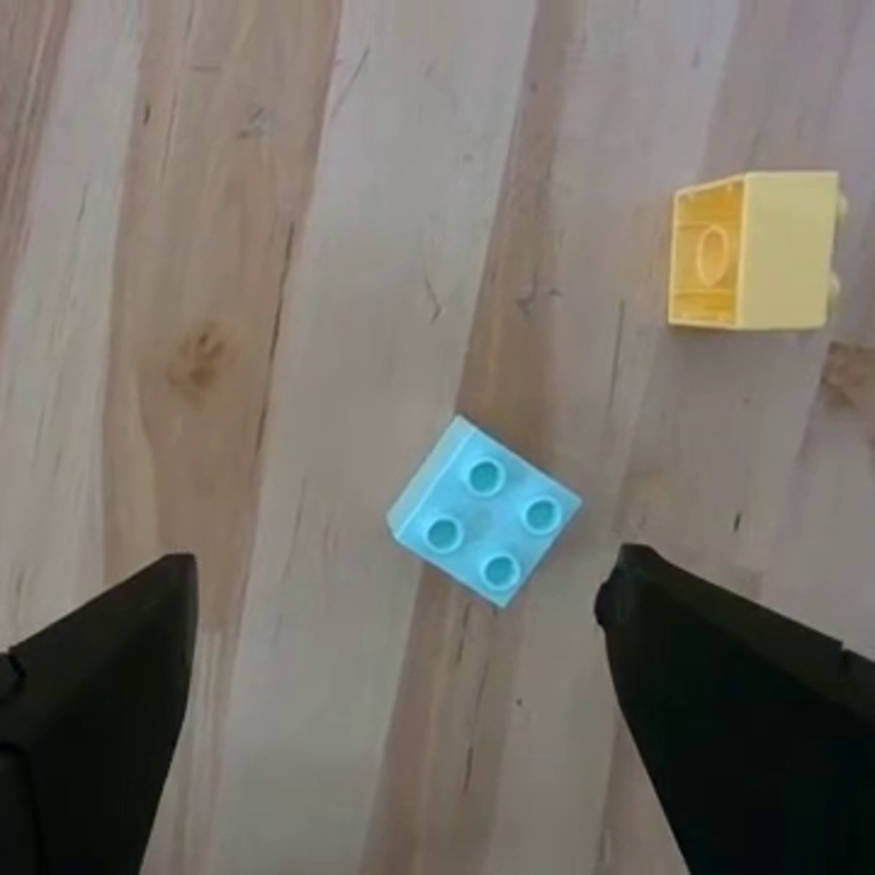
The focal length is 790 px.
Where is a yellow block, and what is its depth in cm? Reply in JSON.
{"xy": [754, 251], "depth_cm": 15.8}
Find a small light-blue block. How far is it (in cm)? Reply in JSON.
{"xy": [487, 514], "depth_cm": 17.8}
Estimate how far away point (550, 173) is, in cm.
18.4
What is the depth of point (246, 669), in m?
0.21
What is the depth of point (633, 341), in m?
0.19
